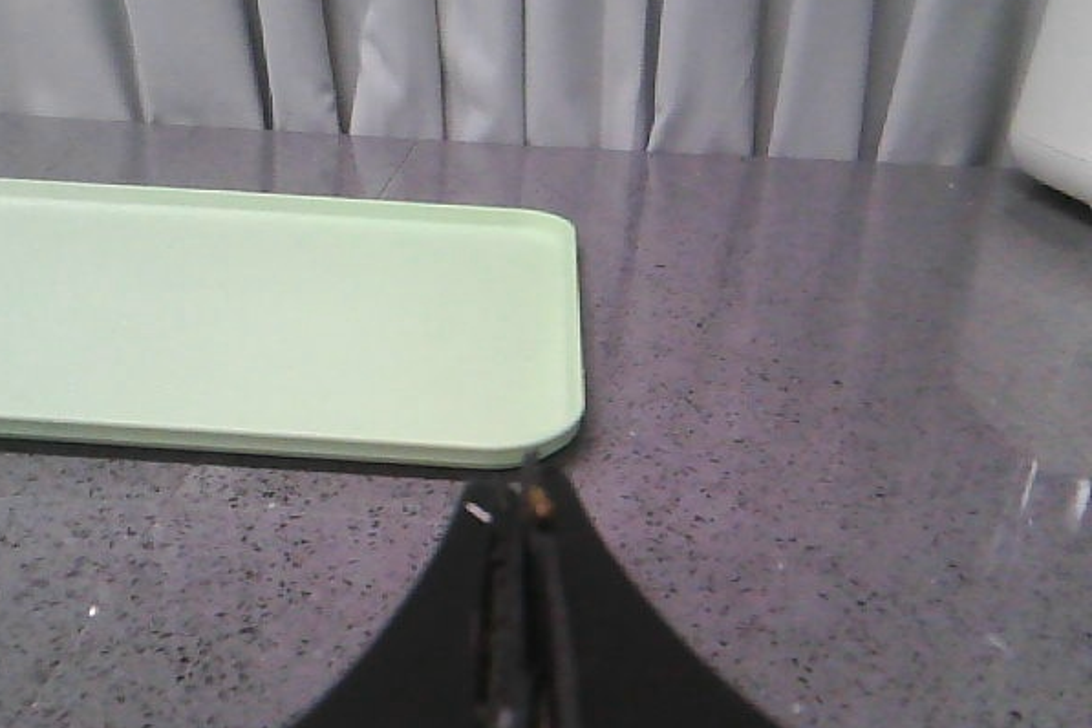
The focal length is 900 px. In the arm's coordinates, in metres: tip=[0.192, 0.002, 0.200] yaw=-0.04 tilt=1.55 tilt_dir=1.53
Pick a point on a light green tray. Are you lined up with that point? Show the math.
Light green tray: pixel (160, 317)
Spot straight below the gripper: below the picture
Gap right in the picture ~ -0.157 m
Gap up in the picture ~ 0.273 m
Picture right, in the arm's axes = (cos(yaw), sin(yaw)) = (cos(-0.04), sin(-0.04)) = (0.999, -0.040)
Picture up, in the arm's axes = (-sin(yaw), cos(yaw)) = (0.040, 0.999)
Move = gap right * picture right + gap up * picture up = -0.157 * (0.999, -0.040) + 0.273 * (0.040, 0.999) = (-0.146, 0.279) m
Target = tip + move = (0.192, 0.002) + (-0.146, 0.279) = (0.046, 0.281) m
Length of the move = sqrt((-0.146)**2 + 0.279**2) = 0.315 m
Lined up (within 0.02 m)? 0.315 >= 0.02, so no
